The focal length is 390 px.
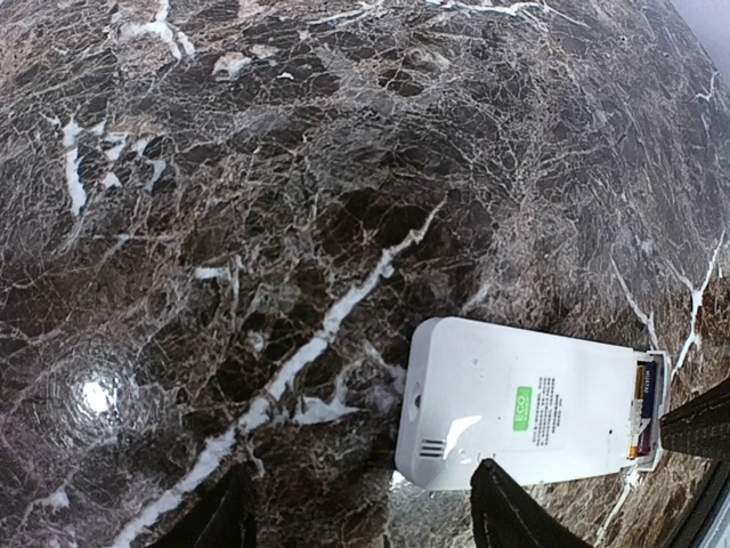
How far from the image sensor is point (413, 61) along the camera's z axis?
0.508ft

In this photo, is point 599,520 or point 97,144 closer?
point 97,144

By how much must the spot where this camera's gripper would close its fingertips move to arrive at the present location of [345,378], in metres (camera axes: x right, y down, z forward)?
(-0.006, -0.022, 0.029)

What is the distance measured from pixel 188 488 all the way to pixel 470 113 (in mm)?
179

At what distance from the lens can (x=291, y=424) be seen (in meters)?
0.114

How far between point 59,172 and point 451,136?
0.151 m

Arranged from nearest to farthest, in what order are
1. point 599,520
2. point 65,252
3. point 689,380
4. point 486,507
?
point 486,507 < point 65,252 < point 599,520 < point 689,380

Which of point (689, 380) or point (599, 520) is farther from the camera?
point (689, 380)

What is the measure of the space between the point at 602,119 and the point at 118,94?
9.72 inches

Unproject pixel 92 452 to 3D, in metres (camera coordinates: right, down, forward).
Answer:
(-0.082, 0.055, 0.095)

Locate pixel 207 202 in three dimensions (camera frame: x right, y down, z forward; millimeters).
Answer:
(-48, -24, 120)

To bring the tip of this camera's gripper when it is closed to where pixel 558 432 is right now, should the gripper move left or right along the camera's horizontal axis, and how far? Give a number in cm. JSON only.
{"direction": "right", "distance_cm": 6.9}

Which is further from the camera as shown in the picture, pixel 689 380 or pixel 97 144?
pixel 689 380

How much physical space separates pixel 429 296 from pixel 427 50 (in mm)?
114

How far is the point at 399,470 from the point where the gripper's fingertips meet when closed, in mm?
25

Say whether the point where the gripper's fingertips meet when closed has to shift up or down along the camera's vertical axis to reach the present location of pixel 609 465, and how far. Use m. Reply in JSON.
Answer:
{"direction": "down", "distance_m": 0.023}

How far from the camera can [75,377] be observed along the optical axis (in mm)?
98

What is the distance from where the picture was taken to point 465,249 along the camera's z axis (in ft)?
0.466

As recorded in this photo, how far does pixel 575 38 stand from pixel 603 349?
0.681 feet

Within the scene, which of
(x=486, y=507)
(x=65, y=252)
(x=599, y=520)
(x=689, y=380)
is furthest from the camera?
(x=689, y=380)

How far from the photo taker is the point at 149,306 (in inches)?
4.31

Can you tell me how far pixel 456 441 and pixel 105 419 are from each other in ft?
0.356

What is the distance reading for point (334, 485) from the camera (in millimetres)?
113

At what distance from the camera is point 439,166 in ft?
0.479

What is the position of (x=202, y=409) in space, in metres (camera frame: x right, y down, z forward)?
(-0.046, 0.040, 0.108)

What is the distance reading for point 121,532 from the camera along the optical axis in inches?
3.60

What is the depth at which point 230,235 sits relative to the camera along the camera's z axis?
120mm
